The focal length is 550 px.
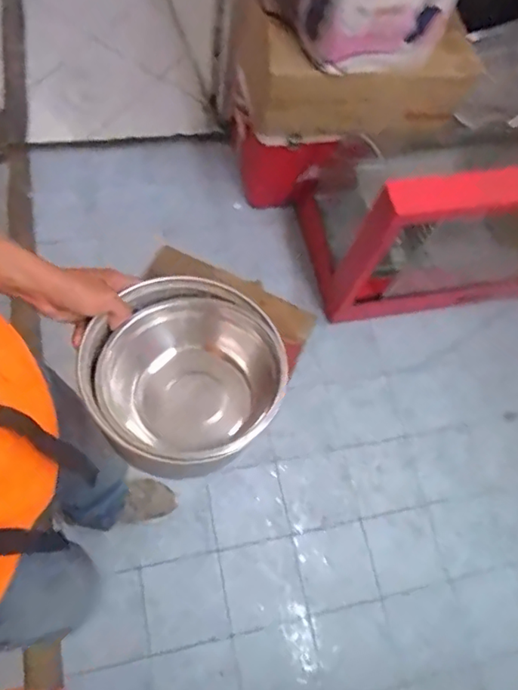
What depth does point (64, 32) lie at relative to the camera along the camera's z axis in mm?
1954

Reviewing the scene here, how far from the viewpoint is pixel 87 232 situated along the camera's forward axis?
6.024 feet

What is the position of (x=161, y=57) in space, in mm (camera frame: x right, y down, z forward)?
(-357, -1058, 2021)

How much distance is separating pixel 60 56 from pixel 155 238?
759 millimetres

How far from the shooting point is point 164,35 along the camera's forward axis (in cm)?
201.2

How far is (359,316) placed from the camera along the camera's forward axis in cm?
175.2

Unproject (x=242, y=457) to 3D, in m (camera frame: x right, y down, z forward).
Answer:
(-0.047, 0.315, 1.532)

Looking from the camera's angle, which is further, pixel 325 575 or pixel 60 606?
pixel 325 575

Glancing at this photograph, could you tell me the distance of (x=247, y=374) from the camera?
0.692 meters

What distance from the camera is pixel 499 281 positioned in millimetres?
1933

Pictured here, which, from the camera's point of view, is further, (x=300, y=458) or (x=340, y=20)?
(x=300, y=458)

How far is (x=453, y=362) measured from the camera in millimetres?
1827

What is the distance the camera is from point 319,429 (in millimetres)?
1570

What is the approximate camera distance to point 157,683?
1311 millimetres

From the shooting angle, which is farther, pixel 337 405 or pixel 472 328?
pixel 472 328

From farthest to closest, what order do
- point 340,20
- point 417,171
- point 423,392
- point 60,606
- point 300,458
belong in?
point 423,392, point 300,458, point 417,171, point 340,20, point 60,606

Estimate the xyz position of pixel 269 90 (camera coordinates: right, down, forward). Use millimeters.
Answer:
(30, -699, 1505)

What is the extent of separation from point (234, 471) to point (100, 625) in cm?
49.8

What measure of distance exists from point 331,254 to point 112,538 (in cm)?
104.5

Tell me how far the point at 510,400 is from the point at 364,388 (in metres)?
0.515

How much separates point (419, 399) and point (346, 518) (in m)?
0.432

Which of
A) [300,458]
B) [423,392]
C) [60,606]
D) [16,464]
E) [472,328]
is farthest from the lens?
[472,328]

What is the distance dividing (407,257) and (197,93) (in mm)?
975
